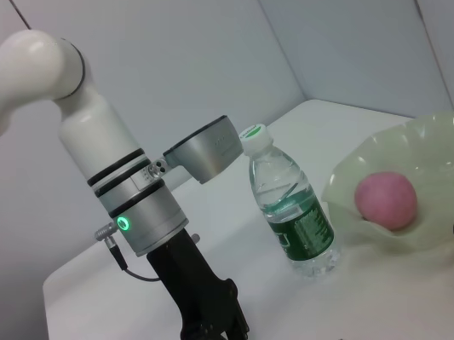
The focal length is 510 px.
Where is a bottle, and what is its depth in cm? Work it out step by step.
Position in the image: (286, 198)
Edges: (247, 128), (327, 271)
Size in the image = sqrt((327 - 247)^2 + (271 - 128)^2) = 164 px
Real size: about 17.9 cm
Depth = focal length * real size / size in the image = 510 * 17.9 / 164 = 55.7 cm
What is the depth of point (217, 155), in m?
0.462
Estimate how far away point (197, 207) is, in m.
0.846
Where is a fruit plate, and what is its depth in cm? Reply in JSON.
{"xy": [451, 154], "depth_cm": 60.9}
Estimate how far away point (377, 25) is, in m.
0.707
